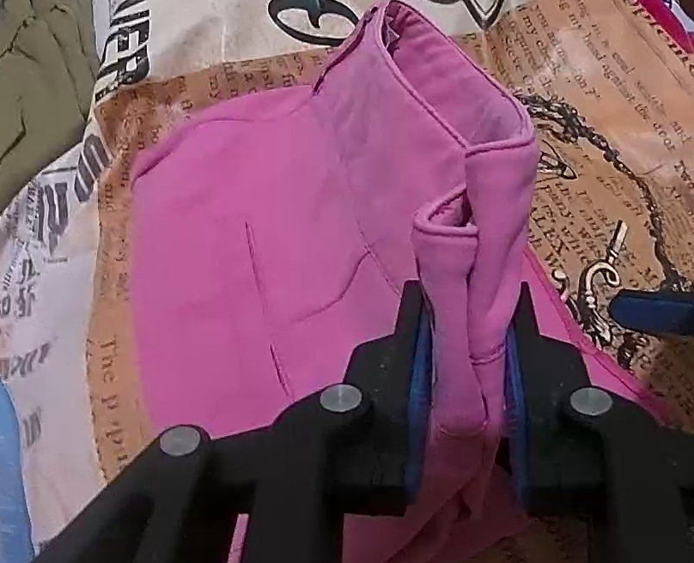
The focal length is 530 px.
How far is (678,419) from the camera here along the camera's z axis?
169mm

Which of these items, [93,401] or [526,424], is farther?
[93,401]

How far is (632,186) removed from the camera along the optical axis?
26.2 cm

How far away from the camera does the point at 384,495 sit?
0.242 feet

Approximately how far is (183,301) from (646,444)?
0.155m

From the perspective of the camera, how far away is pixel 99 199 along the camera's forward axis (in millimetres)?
278

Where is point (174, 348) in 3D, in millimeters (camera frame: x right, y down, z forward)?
(-60, 25, 175)

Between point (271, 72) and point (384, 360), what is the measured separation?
0.250m

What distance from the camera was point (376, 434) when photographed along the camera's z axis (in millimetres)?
81

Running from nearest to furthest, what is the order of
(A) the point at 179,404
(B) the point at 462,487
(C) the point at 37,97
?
(B) the point at 462,487 → (A) the point at 179,404 → (C) the point at 37,97

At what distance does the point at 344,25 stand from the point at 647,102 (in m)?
0.208

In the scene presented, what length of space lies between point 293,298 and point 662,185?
0.800 ft

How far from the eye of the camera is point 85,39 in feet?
1.097

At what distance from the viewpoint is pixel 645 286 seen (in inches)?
8.45

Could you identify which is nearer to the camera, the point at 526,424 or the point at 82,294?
the point at 526,424

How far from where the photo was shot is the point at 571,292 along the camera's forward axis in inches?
8.46

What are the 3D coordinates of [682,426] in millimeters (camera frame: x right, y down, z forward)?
(121, 62, 167)

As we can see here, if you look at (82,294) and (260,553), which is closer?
(260,553)

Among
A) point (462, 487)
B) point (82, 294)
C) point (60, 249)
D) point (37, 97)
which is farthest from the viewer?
point (37, 97)

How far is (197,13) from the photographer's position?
0.291 metres

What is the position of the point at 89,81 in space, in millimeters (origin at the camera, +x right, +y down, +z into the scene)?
(-178, -118, 304)

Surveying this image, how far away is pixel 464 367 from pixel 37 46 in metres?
0.391

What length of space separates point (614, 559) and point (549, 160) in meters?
0.252
